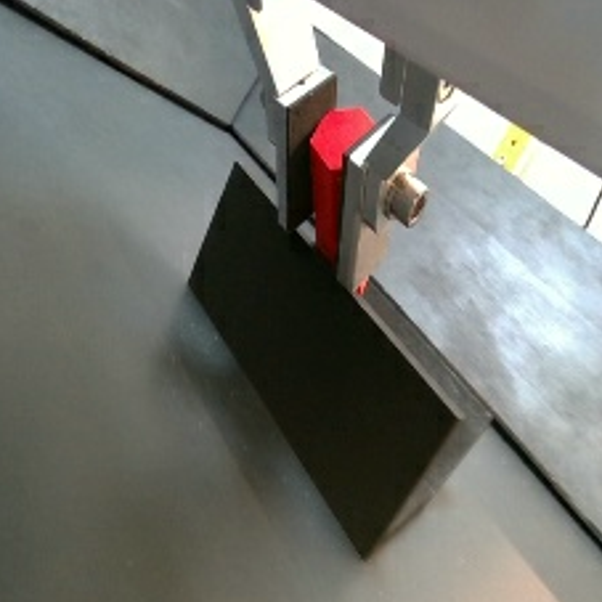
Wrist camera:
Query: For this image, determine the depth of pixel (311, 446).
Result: 14.9 cm.
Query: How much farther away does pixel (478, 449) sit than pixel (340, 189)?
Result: Around 14.0 cm, I think.
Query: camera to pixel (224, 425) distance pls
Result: It's 14.0 cm away.
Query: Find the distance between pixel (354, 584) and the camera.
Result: 12.4 cm or so.
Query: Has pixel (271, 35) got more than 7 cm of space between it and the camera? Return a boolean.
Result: true
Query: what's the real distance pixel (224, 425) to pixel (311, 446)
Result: Looks like 3.2 cm.
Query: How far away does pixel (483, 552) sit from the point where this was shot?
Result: 18.3 cm or so.
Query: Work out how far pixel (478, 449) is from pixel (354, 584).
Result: Roughly 18.2 cm.
